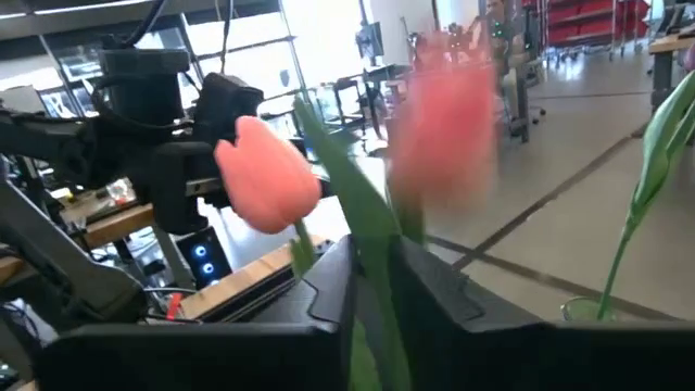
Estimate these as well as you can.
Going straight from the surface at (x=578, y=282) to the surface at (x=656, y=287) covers 0.3m.
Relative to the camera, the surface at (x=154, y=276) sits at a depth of 2.1m.
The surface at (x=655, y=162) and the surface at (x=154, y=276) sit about 2.3m from each other.
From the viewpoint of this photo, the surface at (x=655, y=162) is 0.2m away.
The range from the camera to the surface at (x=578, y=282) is 1.6m.
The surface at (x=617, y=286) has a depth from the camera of 1.5m.
